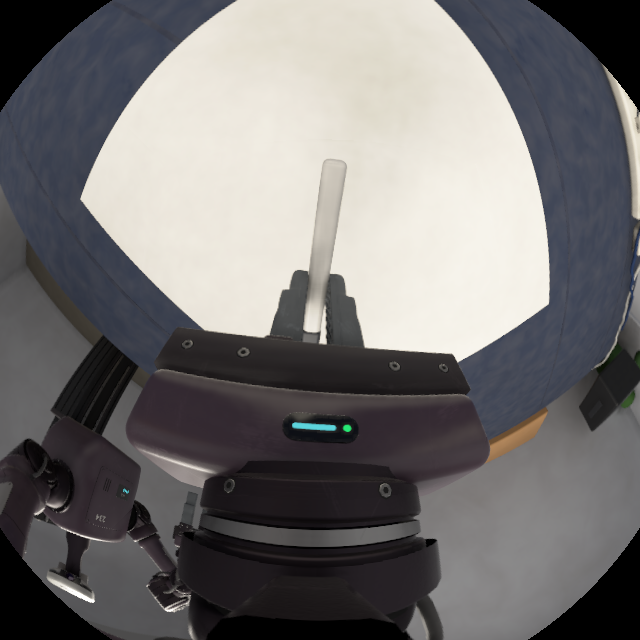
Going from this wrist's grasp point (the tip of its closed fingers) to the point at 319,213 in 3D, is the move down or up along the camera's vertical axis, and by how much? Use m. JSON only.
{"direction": "up", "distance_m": 0.036}

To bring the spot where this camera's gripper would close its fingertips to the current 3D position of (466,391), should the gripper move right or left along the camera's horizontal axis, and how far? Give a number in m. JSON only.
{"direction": "right", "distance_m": 0.055}

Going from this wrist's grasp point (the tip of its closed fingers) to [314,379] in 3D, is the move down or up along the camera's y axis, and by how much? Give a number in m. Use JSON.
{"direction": "down", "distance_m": 0.043}

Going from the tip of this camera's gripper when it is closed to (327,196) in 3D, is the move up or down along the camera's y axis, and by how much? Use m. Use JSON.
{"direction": "up", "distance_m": 0.044}

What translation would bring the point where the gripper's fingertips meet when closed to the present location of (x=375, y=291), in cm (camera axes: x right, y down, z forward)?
(7.0, -1.0, 11.5)

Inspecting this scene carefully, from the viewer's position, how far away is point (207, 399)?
0.054 m

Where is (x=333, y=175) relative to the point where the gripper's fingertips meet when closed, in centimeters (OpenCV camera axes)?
(0.9, -5.4, -5.3)

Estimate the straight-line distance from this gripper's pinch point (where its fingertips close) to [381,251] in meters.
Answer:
0.121

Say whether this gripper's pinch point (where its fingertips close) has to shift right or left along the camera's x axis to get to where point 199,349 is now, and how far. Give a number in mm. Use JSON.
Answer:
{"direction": "left", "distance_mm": 38}

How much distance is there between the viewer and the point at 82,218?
19.2cm

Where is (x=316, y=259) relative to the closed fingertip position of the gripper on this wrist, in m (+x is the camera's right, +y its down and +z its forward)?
(0.000, -0.012, -0.022)

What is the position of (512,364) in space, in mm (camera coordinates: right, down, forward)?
(428, 99, 379)

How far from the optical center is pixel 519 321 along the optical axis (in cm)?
30.3

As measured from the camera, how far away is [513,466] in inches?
36.50

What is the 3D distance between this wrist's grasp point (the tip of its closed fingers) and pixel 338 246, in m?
0.101

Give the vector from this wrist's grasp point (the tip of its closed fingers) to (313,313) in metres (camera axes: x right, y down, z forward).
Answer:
(-0.003, 0.021, 0.003)

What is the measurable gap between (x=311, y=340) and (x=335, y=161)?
127 millimetres

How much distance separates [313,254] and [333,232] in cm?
1.9

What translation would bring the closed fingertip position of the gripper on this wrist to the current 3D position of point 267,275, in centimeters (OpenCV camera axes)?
(-6.0, -2.7, 10.3)
